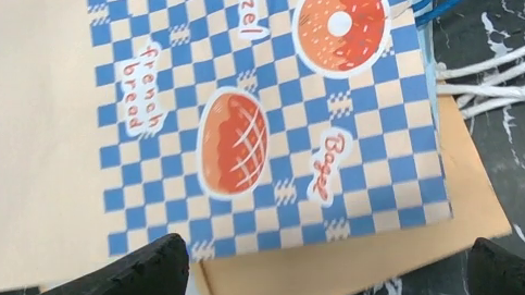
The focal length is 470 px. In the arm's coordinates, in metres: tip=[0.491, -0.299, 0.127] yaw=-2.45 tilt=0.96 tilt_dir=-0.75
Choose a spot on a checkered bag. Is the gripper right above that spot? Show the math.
Checkered bag: pixel (266, 152)
Going straight down, the gripper lands at: (356, 239)
Offset right in the image ≈ -0.045 m
Offset up in the image ≈ 0.041 m
Image right, in the arm's axes = (cos(yaw), sin(yaw)) = (cos(-2.45), sin(-2.45)) = (-0.770, -0.638)
Image up, in the arm's axes = (-sin(yaw), cos(yaw)) = (0.638, -0.770)
Move = offset right × image right + offset up × image up = -0.045 × (-0.770, -0.638) + 0.041 × (0.638, -0.770) = (0.061, -0.003) m
New position = tip + move = (0.491, -0.299) + (0.061, -0.003) = (0.552, -0.302) m
Length of the move = √(0.061² + (-0.003)²) = 0.061 m
Lined up (within 0.02 m)? 0.061 ≥ 0.02, so no
